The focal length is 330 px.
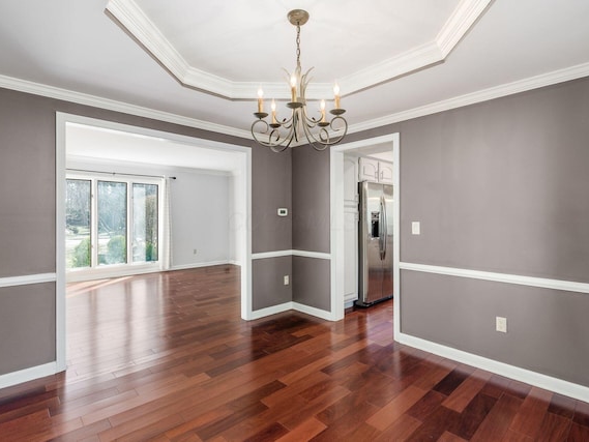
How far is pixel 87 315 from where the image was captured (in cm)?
437

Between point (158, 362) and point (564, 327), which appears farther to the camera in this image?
point (158, 362)

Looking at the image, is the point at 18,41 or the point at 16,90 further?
the point at 16,90

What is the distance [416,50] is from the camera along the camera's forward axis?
2.33 meters

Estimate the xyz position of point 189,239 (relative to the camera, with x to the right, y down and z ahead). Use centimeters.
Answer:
(-264, 47, 819)

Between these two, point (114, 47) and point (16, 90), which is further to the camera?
point (16, 90)

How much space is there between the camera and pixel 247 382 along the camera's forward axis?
103 inches

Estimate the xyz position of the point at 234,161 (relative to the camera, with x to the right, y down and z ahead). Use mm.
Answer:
(-1323, -1300, 7150)

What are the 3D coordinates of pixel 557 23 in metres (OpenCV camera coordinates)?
(1.49, -1.12, 1.85)

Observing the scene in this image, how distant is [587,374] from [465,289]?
0.97 metres

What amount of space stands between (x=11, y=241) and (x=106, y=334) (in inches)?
61.9

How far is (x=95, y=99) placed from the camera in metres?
2.91

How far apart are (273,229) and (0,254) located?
2.77m

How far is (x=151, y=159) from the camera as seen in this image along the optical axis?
6886mm

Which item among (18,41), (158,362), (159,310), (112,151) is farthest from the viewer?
(112,151)

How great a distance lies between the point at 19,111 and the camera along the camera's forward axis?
2.60 meters

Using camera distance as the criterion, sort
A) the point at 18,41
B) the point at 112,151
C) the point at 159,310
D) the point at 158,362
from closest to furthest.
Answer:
the point at 18,41 < the point at 158,362 < the point at 159,310 < the point at 112,151

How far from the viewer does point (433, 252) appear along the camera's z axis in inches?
126

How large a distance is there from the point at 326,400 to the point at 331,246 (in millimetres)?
2025

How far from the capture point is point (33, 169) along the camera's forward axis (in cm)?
267

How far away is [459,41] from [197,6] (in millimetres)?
1579

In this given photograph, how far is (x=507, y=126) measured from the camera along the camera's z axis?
108 inches

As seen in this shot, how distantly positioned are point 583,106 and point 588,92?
96 millimetres
